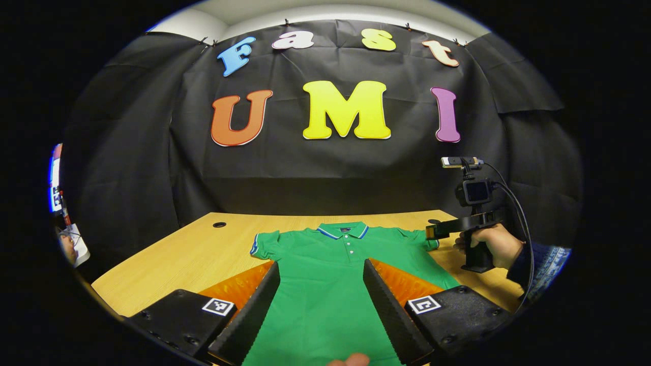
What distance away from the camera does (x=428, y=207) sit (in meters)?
0.644

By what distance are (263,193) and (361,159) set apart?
1.363ft

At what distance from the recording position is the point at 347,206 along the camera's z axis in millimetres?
641

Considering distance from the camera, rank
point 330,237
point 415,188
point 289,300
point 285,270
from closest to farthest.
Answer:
point 289,300
point 285,270
point 330,237
point 415,188

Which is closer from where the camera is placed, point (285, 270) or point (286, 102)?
point (285, 270)

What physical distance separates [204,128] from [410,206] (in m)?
1.014

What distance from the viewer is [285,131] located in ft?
1.881

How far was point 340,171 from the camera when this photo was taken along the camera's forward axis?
600mm

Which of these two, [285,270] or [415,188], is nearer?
[285,270]

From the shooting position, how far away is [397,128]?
55.7cm

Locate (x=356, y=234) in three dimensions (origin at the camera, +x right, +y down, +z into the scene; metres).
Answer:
(0.098, 0.159, 0.446)

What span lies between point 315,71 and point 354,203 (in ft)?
2.069

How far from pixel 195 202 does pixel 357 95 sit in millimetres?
909

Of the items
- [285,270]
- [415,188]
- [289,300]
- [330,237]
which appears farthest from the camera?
[415,188]

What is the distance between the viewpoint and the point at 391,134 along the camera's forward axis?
0.564 metres

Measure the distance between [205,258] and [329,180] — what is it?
1.675 feet

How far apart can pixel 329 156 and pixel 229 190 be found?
18.18 inches

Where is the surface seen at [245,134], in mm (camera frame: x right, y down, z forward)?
(-309, -230, 569)

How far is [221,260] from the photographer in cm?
29.5

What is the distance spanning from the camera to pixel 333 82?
513mm

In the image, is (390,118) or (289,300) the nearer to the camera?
(289,300)

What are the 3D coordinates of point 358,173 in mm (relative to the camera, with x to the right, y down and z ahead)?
(135, -54, 599)

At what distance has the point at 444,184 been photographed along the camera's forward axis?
0.604m
